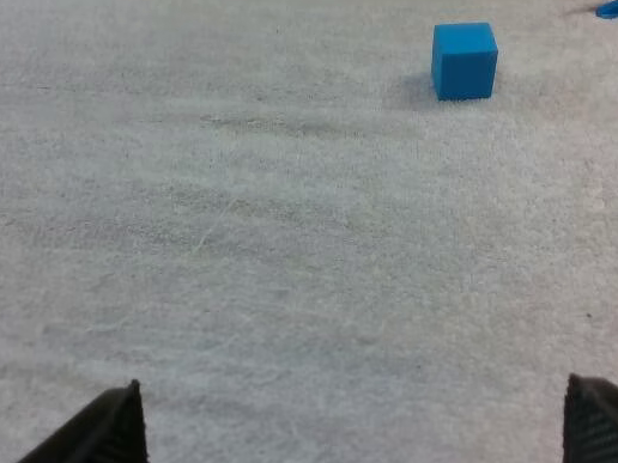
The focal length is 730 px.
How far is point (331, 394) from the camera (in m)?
0.368
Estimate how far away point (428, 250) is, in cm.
43.4
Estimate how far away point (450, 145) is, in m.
0.501
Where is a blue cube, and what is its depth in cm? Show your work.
Pixel: (464, 66)
Endpoints: (464, 23), (464, 98)
Size in pixels = 98 - 23 = 75 px
Actual size ~ 5.3 cm
Distance from the camera = focal length * actual size / size in pixels = 730 * 5.3 / 75 = 51.6 cm
